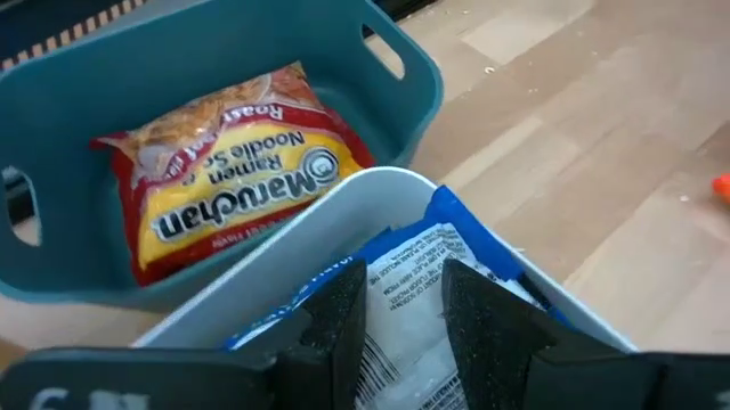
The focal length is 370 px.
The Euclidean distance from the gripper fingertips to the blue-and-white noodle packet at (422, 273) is 0.6 centimetres.
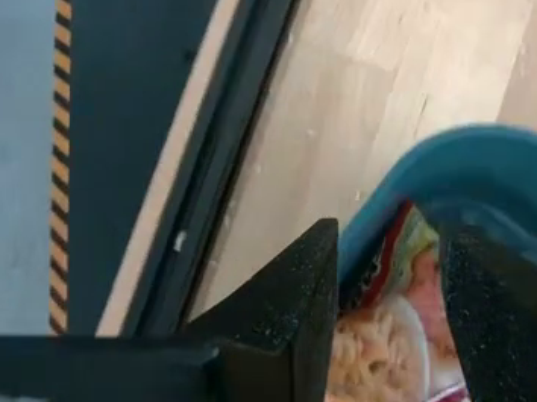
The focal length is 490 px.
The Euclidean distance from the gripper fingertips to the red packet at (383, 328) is 6.3 centimetres.
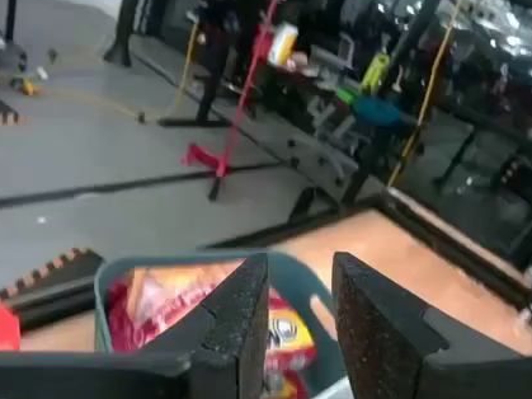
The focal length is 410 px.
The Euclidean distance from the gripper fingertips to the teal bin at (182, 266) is 24.1 centimetres.
